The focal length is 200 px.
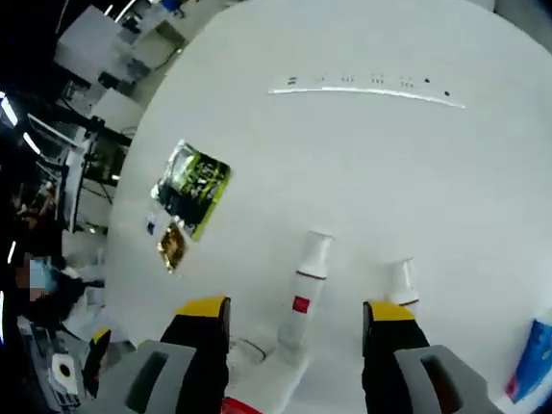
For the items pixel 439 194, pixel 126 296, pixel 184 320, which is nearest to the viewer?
pixel 184 320

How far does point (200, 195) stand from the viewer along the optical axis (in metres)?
0.28

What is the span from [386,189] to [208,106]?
0.33 m

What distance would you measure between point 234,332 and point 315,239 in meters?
0.16

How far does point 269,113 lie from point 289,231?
17.1 centimetres

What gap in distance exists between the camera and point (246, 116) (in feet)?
0.94

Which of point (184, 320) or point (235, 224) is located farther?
point (235, 224)

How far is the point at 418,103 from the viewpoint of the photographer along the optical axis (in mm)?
187

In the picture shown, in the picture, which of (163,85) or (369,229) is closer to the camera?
(369,229)

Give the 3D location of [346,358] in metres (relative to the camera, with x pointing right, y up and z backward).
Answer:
(0.075, -0.167, -0.168)

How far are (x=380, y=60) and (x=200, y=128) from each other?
1.053 ft

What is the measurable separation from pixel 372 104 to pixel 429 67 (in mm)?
135

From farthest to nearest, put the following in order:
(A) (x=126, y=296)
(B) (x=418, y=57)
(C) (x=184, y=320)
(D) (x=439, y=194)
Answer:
(A) (x=126, y=296)
(B) (x=418, y=57)
(D) (x=439, y=194)
(C) (x=184, y=320)

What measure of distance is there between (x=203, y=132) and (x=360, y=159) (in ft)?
0.85

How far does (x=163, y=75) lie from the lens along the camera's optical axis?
7.326ft

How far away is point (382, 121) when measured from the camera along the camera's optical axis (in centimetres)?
20.3

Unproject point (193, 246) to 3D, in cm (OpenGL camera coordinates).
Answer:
(-12.0, -5.8, -27.5)

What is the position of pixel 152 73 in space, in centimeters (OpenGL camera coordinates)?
(-223.3, 233.5, -252.2)

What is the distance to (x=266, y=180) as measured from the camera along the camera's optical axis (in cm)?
24.8

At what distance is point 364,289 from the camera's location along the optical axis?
0.588ft

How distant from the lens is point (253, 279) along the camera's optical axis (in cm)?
22.9

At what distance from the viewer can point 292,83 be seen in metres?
0.27

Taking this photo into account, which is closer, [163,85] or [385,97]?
[385,97]
